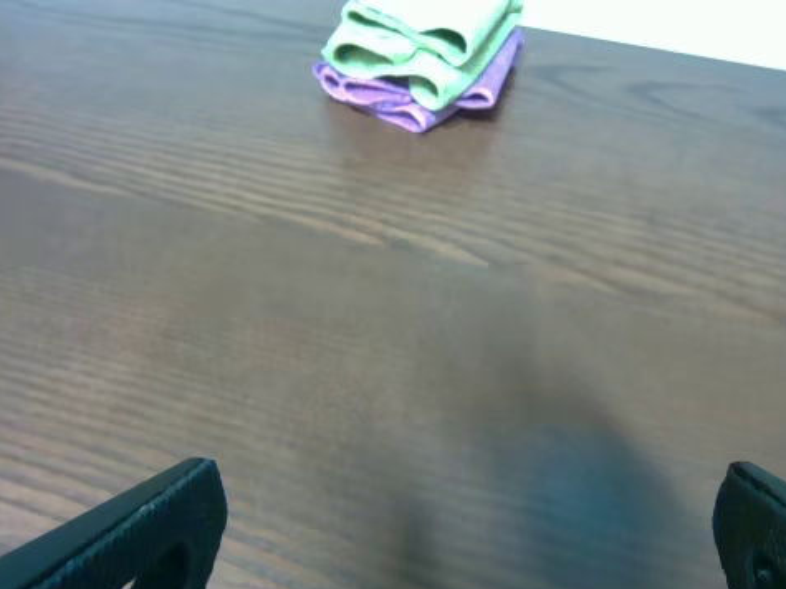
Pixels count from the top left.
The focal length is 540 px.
Project the fingertip-to-purple cloth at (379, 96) vector onto the approach axis: how long is it?
Answer:
0.341m
quick check: the purple cloth left or right of the tool tip
Answer:
left
How far above or below the gripper's pointing line is the purple cloth in the wrist camera image?
Answer:
0.033m up
